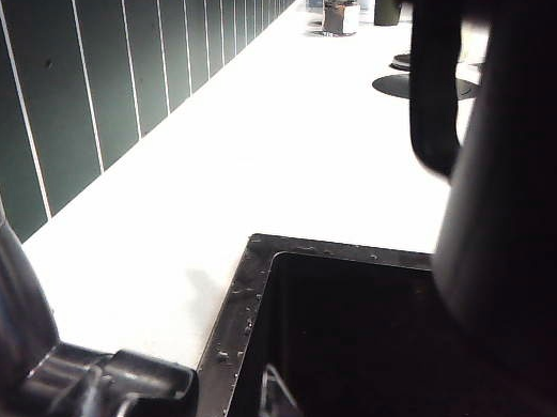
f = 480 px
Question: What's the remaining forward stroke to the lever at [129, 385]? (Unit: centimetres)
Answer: roughly 4.6 centimetres

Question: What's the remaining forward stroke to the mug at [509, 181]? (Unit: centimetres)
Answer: roughly 2.0 centimetres

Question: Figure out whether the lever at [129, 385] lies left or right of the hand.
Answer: left

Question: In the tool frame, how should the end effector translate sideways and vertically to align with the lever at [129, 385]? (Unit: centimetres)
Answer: 2.4 centimetres to the left / 5.6 centimetres down

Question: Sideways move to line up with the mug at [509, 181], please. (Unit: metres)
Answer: 0.063 metres to the right

